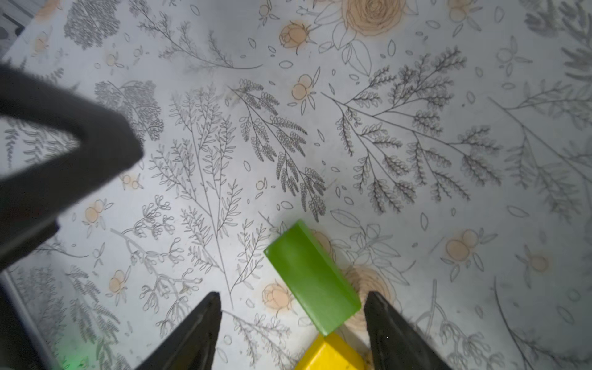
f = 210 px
- Can you tell me the distance from the gripper's fingers to the long yellow block located at (x=330, y=353) (cm)? Return JSON.
- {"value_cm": 5.6}
- The green block located at (x=327, y=297) sideways from the fingers: how far (cm)? Return JSON. Use signs: + is right.
- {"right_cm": 1.9}
